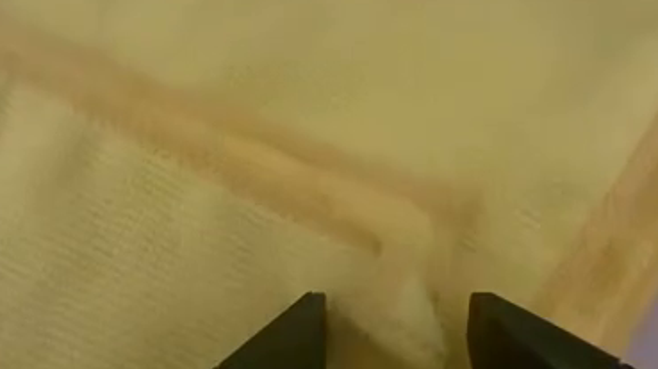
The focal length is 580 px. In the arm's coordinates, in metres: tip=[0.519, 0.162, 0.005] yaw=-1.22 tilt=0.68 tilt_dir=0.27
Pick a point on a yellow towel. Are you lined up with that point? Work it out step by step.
Yellow towel: pixel (159, 109)
Spot straight below the gripper: (394, 313)
Offset right in the image: about -0.050 m
Offset up in the image: about 0.044 m
Image right, in the arm's axes = (cos(yaw), sin(yaw)) = (cos(-1.22), sin(-1.22)) = (0.344, -0.939)
Image up, in the arm's axes = (-sin(yaw), cos(yaw)) = (0.939, 0.344)
Move = offset right * image right + offset up * image up = -0.050 * (0.344, -0.939) + 0.044 * (0.939, 0.344) = (0.024, 0.062) m
Target = tip + move = (0.519, 0.162) + (0.024, 0.062) = (0.543, 0.224) m
Length of the move = sqrt(0.024^2 + 0.062^2) = 0.066 m
Lined up (within 0.02 m)? 0.066 >= 0.02, so no
